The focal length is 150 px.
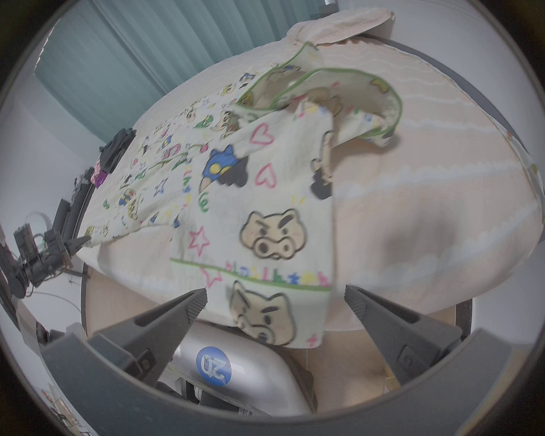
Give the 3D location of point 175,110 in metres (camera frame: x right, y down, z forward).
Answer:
(-0.361, -0.403, 0.409)

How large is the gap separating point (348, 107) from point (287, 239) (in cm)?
13.0

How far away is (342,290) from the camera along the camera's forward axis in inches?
3.52

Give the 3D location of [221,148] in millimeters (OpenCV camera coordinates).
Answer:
(-51, -72, 137)

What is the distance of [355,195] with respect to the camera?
10.5cm

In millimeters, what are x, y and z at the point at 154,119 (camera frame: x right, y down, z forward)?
(-569, -479, 508)

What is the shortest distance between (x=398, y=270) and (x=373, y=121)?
12.1 cm

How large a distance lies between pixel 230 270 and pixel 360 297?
93 millimetres

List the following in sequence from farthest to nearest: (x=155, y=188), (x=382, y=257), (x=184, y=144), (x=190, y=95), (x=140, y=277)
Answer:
1. (x=190, y=95)
2. (x=184, y=144)
3. (x=155, y=188)
4. (x=140, y=277)
5. (x=382, y=257)

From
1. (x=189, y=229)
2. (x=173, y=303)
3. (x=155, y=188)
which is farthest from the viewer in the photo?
(x=155, y=188)

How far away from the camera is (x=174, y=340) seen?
5.0 cm

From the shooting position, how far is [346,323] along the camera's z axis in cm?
9.0

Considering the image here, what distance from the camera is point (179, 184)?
158 mm

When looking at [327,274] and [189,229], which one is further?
[189,229]

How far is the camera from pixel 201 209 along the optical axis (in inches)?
5.17

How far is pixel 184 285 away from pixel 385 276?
0.563 feet

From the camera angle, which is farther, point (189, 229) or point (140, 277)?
point (140, 277)

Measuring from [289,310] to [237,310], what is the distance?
0.042m

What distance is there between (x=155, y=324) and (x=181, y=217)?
11.2 cm

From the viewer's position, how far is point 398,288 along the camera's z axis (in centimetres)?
7.9

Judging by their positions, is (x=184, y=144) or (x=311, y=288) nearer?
(x=311, y=288)

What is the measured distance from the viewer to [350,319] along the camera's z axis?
0.088 m

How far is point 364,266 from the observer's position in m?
0.089
